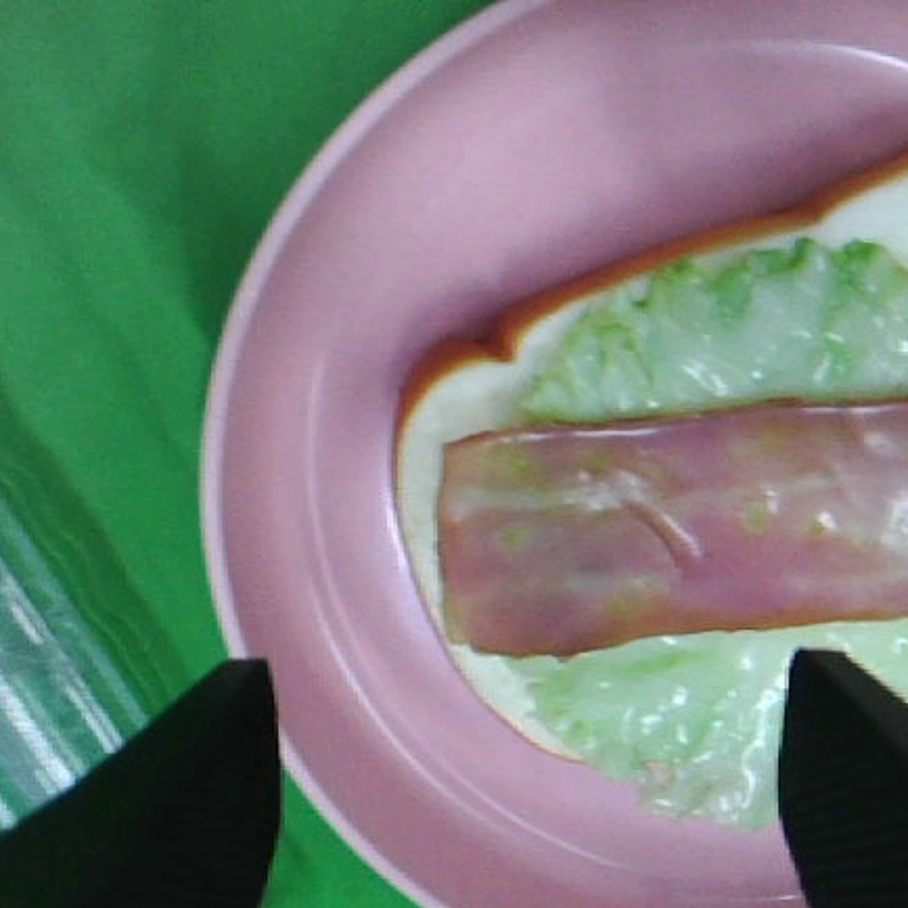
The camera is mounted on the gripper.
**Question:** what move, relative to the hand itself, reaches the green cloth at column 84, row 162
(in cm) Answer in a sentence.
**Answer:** Shift 8.6 centimetres left, 5.4 centimetres up and 11.5 centimetres forward.

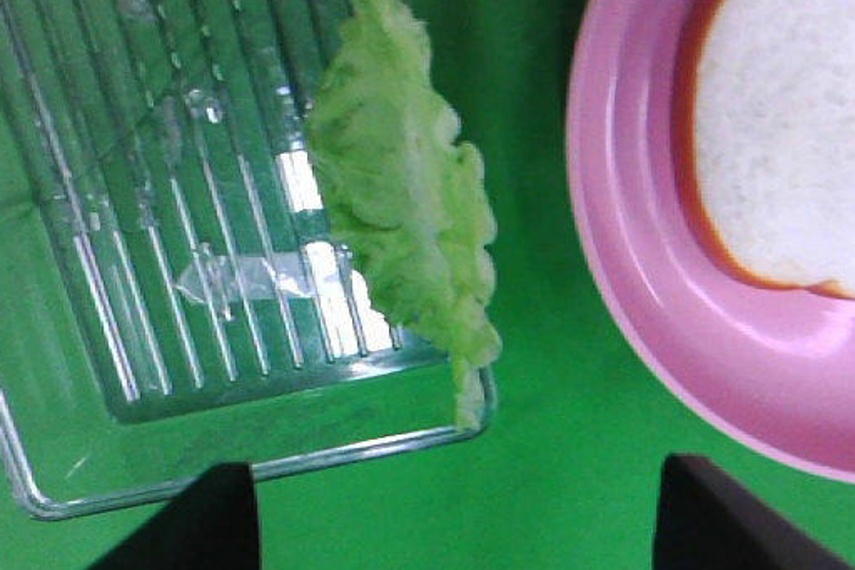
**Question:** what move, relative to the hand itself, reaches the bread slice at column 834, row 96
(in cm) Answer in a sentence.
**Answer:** Shift 10.5 centimetres right, 4.4 centimetres up and 12.7 centimetres forward.

